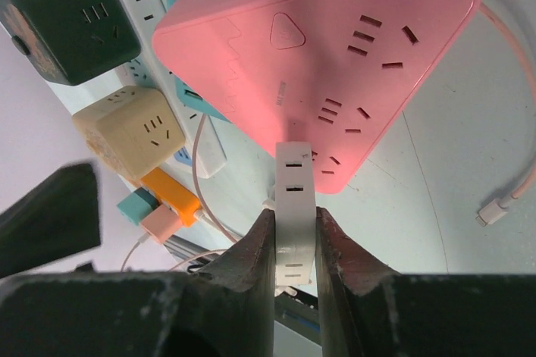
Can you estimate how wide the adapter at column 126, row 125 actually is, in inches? 2.8 in or so.
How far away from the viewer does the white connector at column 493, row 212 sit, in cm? The white connector at column 493, row 212 sits about 17.8 cm away.
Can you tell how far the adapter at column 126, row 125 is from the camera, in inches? It's about 9.5 in away.
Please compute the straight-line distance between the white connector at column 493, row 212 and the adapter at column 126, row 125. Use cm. Roughly 25.0 cm.
